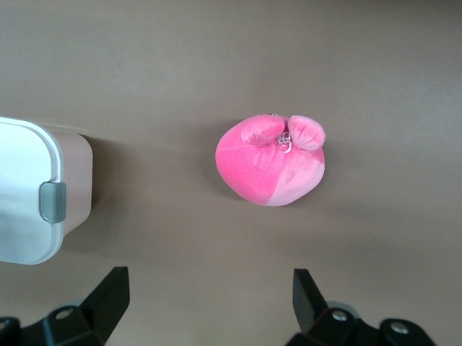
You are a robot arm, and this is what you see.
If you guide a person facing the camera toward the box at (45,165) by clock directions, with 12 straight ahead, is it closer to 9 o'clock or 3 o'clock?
3 o'clock
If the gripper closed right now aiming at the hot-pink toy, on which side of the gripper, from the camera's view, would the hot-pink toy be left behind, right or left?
Right
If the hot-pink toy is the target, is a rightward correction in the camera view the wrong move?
No
